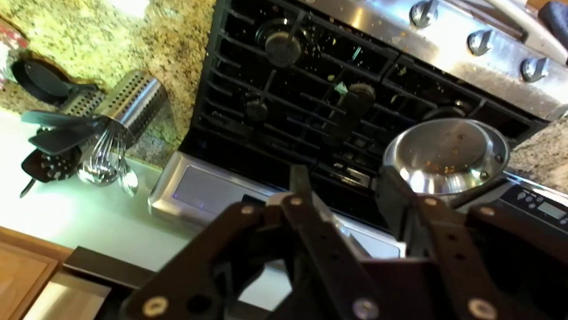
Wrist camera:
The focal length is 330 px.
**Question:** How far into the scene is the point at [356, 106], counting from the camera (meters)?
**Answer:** 0.772 meters

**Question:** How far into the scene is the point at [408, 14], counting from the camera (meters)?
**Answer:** 0.612 meters

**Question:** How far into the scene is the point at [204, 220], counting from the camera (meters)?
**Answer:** 0.830 meters

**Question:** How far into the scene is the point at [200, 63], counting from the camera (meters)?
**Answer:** 0.802 meters

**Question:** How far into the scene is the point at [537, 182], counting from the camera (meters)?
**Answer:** 0.873 meters

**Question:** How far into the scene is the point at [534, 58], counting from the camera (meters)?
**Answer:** 0.642 meters

